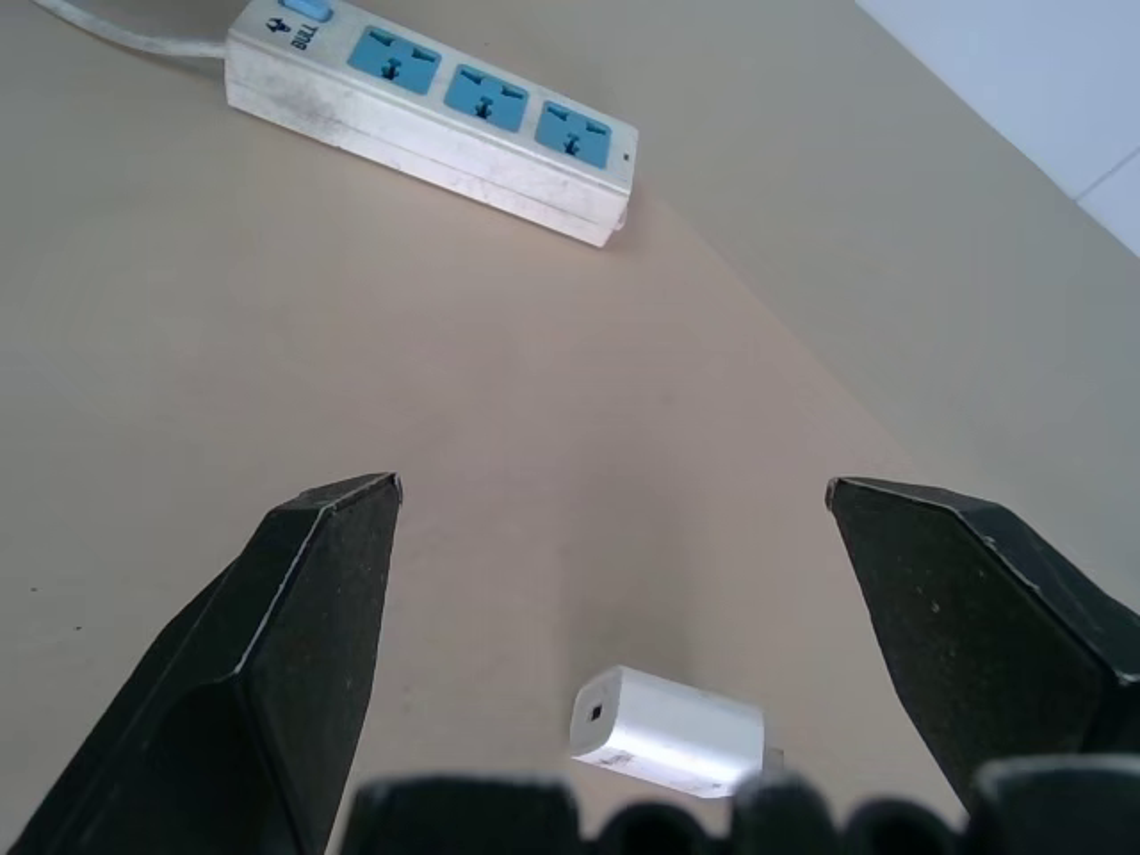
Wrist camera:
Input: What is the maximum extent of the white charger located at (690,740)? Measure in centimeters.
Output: 6.0
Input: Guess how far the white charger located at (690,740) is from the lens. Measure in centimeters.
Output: 20.6
